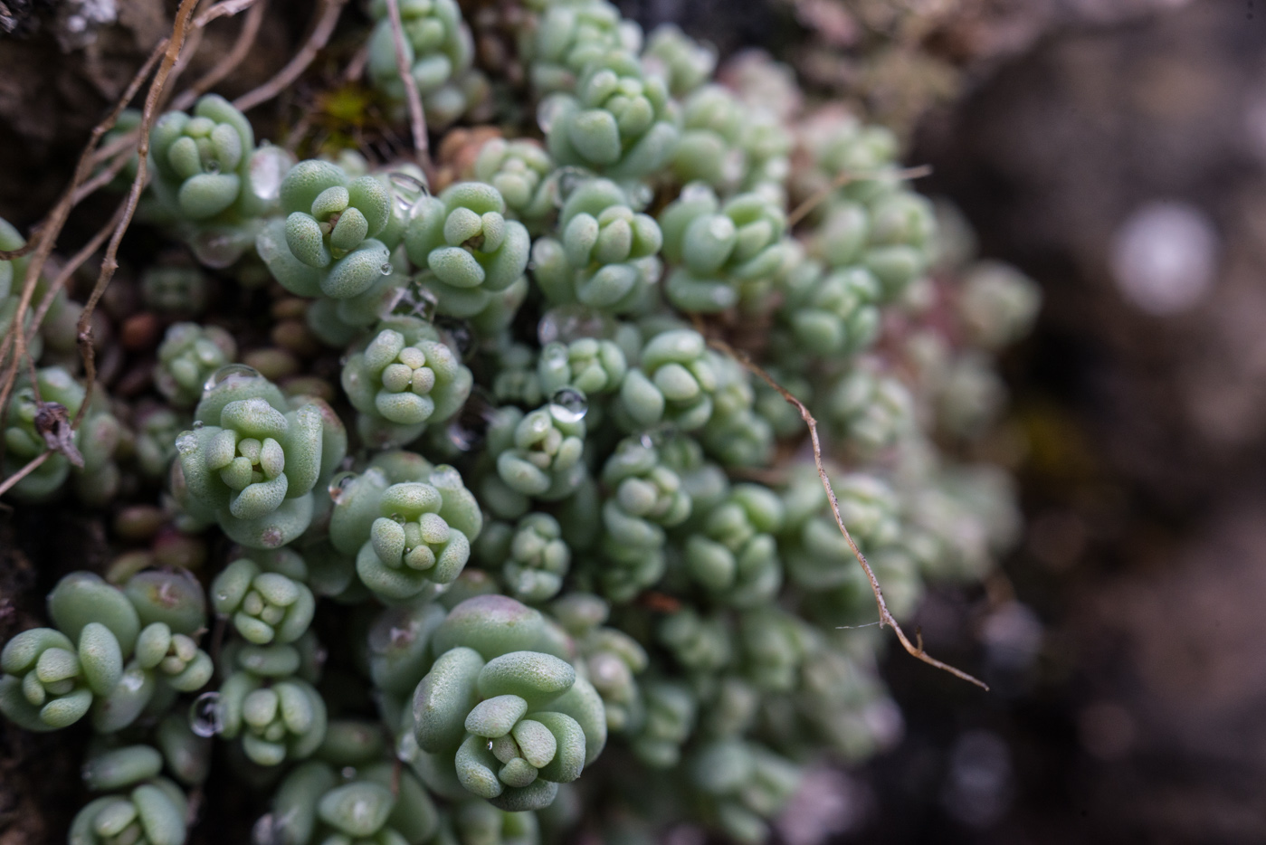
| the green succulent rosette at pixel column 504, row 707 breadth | 1.1 cm |
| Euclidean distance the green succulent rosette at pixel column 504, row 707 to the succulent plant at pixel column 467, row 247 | 2.6 cm |
